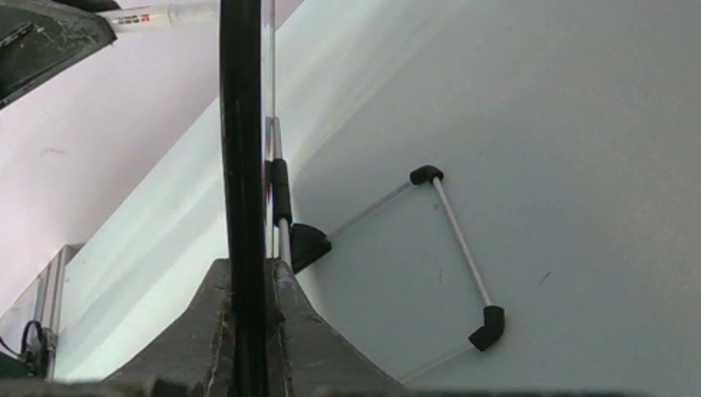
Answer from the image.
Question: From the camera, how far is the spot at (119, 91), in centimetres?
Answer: 88.9

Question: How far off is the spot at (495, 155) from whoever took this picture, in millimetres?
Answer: 433

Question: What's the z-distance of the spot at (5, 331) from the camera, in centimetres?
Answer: 93.3

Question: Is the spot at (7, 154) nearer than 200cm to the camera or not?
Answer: Yes

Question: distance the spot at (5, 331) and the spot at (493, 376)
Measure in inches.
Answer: 34.7

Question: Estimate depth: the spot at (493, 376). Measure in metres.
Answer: 0.334

